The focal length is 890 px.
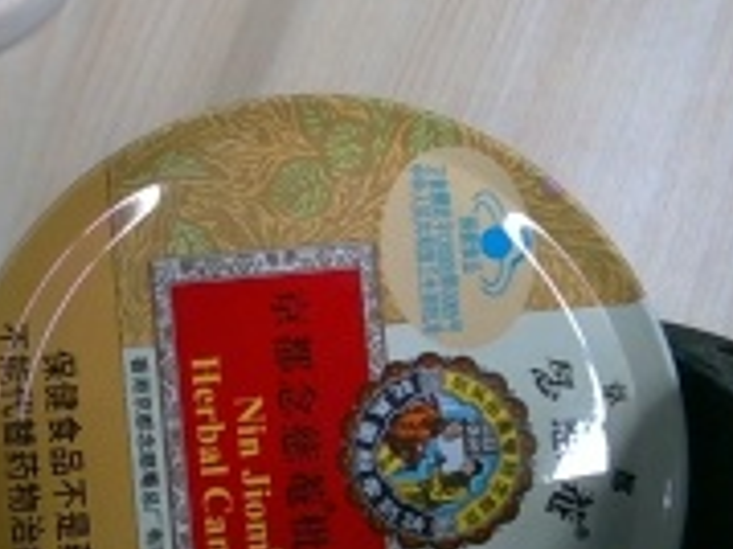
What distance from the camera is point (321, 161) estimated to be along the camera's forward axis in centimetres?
7.6

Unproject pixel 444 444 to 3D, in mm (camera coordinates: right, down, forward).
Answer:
(6, 14, 75)

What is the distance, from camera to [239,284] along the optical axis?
2.90 inches

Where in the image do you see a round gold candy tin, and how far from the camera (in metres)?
(317,456), 0.074 metres

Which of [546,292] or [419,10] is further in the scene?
[419,10]

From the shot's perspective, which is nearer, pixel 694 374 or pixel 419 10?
pixel 694 374

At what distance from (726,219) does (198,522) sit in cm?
14.9

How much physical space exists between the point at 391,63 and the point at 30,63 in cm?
7.3

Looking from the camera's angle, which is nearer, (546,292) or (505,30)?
(546,292)

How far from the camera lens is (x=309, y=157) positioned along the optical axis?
0.249 ft

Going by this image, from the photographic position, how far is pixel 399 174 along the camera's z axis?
7.7 cm

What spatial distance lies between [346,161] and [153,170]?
0.016 m

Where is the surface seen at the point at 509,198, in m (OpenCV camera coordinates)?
(0.012, -0.006, 0.079)

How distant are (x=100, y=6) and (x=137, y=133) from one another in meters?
0.028

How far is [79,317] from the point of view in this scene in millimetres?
72

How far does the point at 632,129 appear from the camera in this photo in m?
0.190

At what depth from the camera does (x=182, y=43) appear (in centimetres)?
17.8

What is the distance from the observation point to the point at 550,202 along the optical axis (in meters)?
0.080
